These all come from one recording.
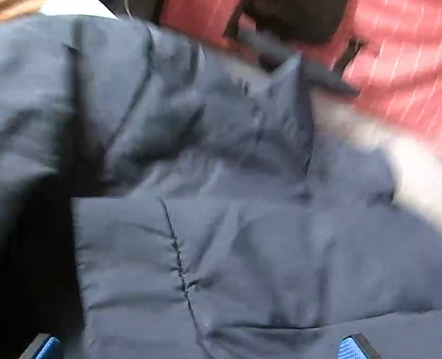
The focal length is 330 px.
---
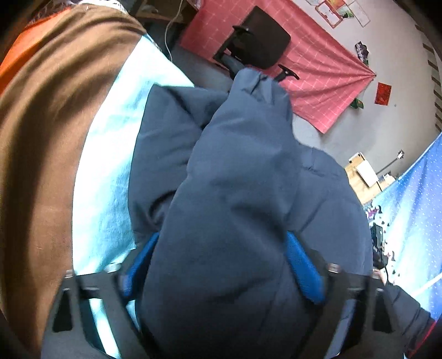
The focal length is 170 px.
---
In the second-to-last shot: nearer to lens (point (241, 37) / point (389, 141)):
Point (241, 37)
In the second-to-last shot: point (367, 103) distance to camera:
5 feet
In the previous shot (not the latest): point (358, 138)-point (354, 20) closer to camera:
Point (354, 20)
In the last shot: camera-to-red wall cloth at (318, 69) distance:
4 feet
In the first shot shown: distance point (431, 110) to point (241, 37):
4 feet
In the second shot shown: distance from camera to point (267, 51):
3 feet
